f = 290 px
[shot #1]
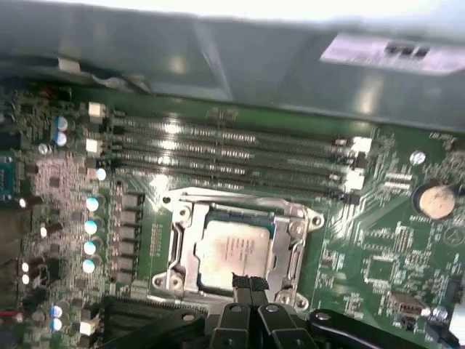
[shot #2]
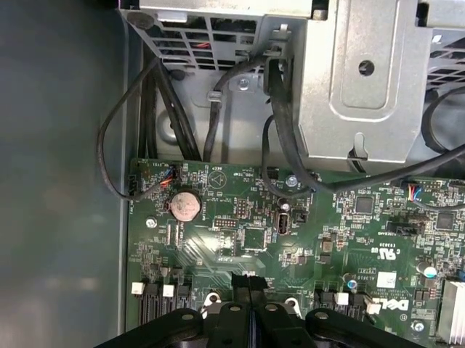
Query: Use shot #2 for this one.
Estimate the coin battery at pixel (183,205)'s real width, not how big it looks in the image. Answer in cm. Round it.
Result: 2
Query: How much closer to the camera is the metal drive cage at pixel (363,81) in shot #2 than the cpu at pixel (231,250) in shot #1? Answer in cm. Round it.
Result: 7
